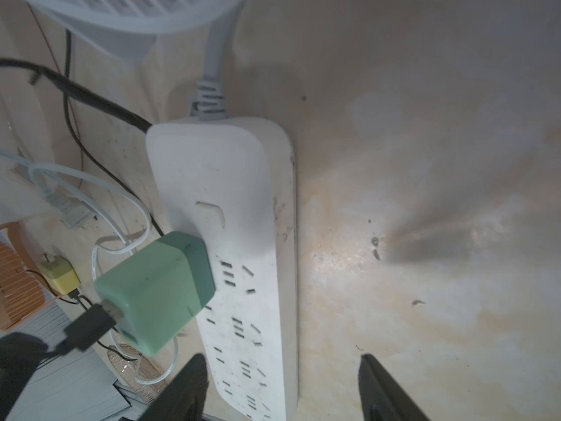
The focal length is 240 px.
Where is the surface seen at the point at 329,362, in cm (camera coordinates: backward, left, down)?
(-16.5, -3.5, 10.2)

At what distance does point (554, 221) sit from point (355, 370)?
13.2 centimetres

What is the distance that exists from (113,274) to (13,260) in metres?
0.457

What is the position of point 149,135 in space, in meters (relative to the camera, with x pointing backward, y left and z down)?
(-0.112, 0.061, -0.032)

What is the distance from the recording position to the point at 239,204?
0.335 ft

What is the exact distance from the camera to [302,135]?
4.21 inches

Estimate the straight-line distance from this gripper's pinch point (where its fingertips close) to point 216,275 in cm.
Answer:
5.8

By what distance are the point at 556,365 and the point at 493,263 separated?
5.1 centimetres

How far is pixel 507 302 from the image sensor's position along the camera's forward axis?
3.71 inches

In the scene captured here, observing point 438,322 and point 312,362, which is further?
point 312,362

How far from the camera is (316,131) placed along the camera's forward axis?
0.103 m

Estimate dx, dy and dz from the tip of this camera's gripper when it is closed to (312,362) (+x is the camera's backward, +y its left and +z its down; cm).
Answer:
(-8.3, -2.2, 5.5)

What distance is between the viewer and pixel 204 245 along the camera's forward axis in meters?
0.125

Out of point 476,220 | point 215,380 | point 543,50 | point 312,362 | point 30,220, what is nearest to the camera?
point 543,50

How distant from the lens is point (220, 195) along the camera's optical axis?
105 millimetres

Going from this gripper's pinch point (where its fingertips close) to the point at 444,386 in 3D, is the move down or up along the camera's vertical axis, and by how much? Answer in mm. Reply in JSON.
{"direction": "down", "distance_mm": 37}

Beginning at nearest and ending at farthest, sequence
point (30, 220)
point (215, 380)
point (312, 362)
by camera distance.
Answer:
point (312, 362)
point (215, 380)
point (30, 220)

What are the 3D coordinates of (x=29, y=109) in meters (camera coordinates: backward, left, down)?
(-0.170, 0.175, -0.065)

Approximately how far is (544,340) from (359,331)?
0.079m

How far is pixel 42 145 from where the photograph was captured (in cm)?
18.3

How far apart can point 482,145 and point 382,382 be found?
0.080 m

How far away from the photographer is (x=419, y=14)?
0.073 meters

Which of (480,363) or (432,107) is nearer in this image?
(432,107)

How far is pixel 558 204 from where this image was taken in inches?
2.96

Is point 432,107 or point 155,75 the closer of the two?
point 432,107

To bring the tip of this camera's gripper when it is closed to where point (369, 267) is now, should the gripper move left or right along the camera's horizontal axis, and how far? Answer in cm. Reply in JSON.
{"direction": "right", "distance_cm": 4.3}

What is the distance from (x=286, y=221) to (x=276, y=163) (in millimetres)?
27
